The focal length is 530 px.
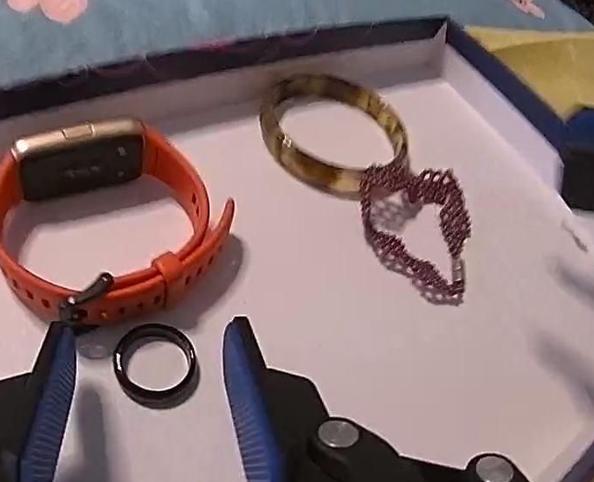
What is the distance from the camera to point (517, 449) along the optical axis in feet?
0.505

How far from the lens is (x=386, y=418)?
0.491ft

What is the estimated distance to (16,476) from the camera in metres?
0.067

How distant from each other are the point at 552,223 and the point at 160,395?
0.185 meters

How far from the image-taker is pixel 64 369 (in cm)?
10.3

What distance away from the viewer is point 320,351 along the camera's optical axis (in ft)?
0.515

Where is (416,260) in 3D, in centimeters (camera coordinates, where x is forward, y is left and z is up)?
(18.4, -4.2, -0.7)

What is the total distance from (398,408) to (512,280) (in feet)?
0.251

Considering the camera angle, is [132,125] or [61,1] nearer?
[132,125]

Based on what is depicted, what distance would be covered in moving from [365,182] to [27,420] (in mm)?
142

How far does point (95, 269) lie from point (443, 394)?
0.115 metres

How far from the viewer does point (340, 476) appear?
7.9 cm

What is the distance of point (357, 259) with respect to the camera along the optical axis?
0.182 metres

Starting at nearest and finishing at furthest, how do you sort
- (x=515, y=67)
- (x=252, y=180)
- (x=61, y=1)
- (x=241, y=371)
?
(x=241, y=371) < (x=252, y=180) < (x=515, y=67) < (x=61, y=1)

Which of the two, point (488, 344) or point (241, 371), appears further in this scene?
point (488, 344)

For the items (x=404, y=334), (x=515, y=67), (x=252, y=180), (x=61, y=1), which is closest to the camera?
(x=404, y=334)

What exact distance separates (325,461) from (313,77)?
0.177 m

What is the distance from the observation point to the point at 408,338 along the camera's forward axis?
0.168 meters

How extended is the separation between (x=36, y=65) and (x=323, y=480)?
0.330 m

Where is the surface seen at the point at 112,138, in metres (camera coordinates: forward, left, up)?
(0.154, 0.056, 0.032)

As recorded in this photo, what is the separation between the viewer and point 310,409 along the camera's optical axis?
0.312 ft

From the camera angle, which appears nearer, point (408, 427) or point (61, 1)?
point (408, 427)

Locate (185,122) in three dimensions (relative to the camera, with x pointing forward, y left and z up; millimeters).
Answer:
(196, 41, 45)
